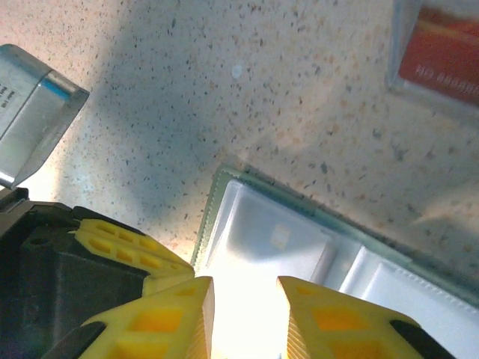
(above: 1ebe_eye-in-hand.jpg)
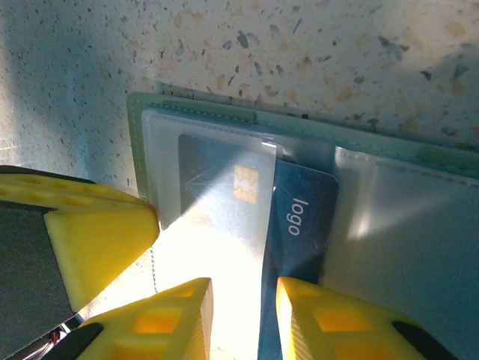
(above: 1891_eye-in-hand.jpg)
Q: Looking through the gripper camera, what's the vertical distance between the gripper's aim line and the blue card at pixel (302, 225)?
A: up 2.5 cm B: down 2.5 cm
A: A
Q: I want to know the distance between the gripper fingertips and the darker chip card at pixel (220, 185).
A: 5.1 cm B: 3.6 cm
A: B
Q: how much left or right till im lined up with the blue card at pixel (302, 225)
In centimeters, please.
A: Right 1.6 cm.
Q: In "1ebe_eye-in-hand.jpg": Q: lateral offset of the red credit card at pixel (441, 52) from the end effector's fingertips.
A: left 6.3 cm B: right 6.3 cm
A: B
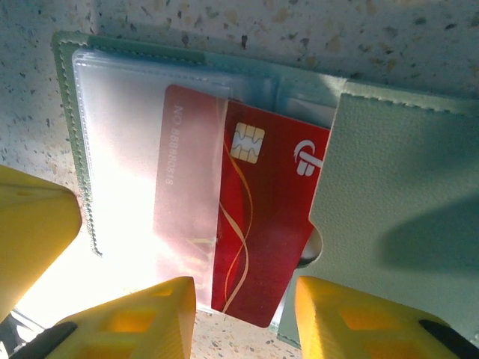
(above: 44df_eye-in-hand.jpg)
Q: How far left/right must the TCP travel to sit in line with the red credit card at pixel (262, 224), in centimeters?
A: Right 0.6 cm.
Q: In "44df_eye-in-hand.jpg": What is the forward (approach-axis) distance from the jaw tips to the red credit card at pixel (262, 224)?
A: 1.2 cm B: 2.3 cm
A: A
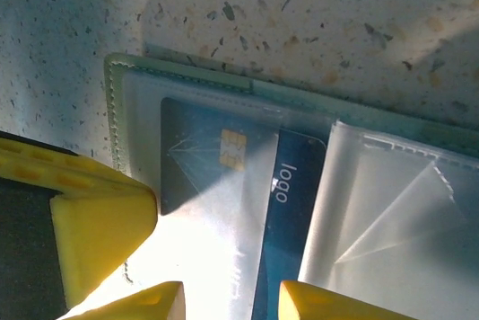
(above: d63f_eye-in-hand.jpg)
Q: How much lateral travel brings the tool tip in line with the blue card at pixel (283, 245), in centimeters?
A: Right 1.5 cm.
